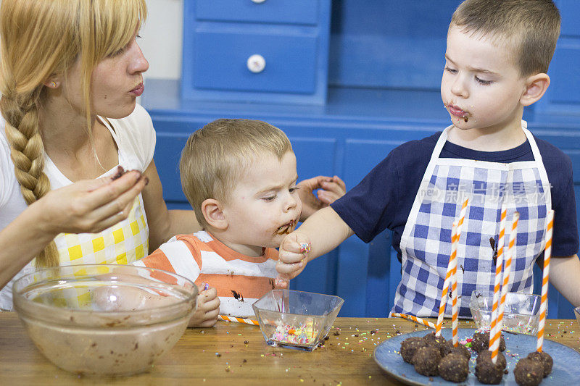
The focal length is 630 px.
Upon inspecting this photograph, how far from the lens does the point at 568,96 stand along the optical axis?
2250mm

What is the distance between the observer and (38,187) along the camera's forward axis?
4.09 feet

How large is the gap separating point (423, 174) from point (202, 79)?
1.05m

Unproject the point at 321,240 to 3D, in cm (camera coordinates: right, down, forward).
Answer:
(7, 10, 134)

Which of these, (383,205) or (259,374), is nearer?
(259,374)

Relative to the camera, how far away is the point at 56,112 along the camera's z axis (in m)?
1.29

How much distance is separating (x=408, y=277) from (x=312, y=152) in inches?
25.6

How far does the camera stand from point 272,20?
7.05 feet

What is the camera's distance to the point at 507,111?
4.28 ft

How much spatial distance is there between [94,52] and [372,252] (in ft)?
2.59

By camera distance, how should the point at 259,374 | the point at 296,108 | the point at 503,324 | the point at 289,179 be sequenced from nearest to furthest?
the point at 259,374 < the point at 503,324 < the point at 289,179 < the point at 296,108

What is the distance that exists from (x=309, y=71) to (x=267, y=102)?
0.18m

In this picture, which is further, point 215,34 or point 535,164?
point 215,34

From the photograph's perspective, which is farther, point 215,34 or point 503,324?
point 215,34

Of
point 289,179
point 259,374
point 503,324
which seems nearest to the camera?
point 259,374

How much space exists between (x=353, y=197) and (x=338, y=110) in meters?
0.76

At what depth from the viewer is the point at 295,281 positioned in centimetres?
197

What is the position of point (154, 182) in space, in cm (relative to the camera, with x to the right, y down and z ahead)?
(-35, -3, 161)

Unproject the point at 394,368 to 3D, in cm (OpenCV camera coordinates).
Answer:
(14, 24, 86)

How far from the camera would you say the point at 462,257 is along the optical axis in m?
1.37

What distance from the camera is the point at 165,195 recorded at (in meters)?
2.01

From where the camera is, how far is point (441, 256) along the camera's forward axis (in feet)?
4.48

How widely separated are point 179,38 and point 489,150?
156cm
